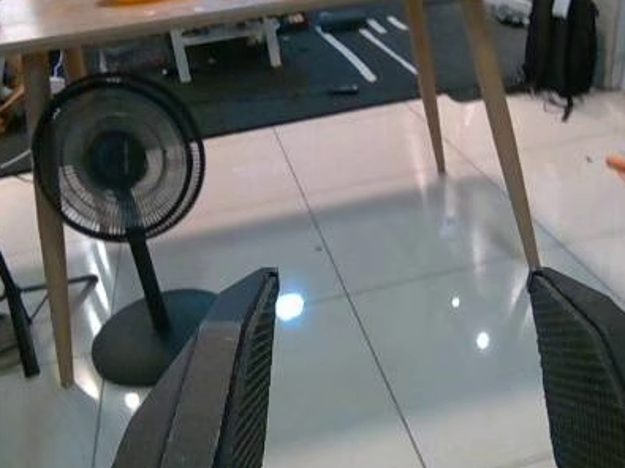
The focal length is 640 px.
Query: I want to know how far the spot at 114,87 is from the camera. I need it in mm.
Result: About 1151 millimetres.
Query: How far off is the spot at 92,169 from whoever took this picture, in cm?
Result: About 114.0 centimetres.
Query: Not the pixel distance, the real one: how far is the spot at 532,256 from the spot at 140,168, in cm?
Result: About 84.5 centimetres.
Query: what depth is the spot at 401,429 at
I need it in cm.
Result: About 108.0 centimetres.
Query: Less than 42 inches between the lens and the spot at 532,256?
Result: No.
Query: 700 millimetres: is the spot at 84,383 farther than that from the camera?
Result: Yes.
